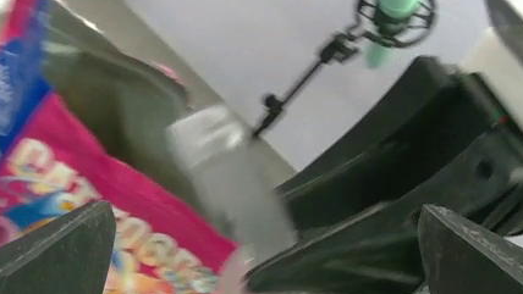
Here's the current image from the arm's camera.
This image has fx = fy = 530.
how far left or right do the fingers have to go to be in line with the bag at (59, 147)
13.5cm to the left
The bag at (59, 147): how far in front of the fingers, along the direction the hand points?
13.6cm
